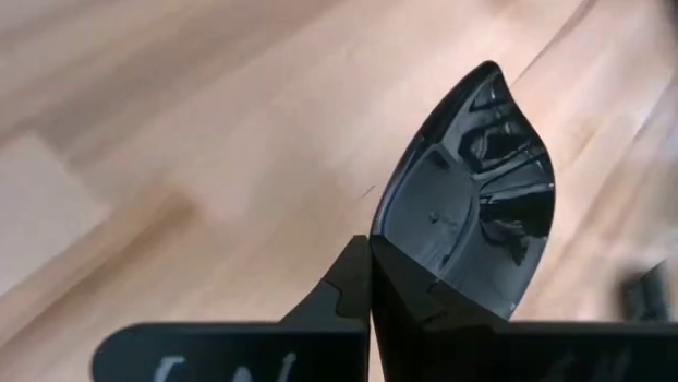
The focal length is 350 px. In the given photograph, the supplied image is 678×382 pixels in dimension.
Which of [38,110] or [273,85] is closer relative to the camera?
[38,110]

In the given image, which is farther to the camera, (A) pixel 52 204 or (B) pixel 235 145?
(B) pixel 235 145

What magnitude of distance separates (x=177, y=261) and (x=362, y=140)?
0.11 m

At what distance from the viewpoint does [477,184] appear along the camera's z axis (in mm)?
127

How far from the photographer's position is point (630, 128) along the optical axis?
0.33m

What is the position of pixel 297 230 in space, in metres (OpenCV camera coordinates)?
(-0.021, 0.020, 0.177)

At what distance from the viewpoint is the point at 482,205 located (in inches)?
5.04

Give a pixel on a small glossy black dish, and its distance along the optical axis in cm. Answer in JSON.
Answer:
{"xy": [473, 195], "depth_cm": 12.6}

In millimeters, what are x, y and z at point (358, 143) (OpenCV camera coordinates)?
(10, -26, 195)

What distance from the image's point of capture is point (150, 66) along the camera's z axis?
0.489ft

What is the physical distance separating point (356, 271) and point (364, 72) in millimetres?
146

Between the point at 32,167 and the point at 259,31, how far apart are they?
0.363ft

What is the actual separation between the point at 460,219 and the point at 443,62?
13.9 cm

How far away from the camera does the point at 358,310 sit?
0.06 metres

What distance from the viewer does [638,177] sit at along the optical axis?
0.34m

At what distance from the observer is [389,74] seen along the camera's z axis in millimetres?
206

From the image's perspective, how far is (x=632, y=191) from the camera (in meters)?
0.33

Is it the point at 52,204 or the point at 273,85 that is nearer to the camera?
the point at 52,204
